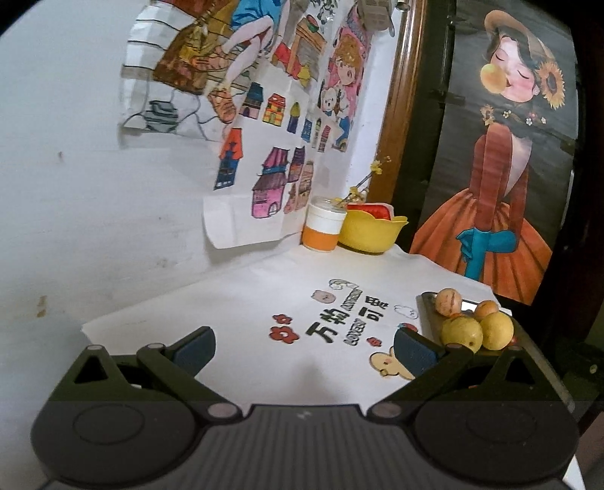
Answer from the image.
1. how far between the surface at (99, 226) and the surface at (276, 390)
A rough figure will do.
8 in
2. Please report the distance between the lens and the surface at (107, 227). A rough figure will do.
8 in
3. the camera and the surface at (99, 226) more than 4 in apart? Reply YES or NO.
YES
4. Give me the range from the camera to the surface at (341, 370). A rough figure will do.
10 in
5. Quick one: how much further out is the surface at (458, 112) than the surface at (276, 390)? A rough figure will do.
24 in
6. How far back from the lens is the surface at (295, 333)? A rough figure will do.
12 in
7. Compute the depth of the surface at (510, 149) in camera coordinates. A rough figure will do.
30 in
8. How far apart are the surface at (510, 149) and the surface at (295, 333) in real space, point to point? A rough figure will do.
41 in
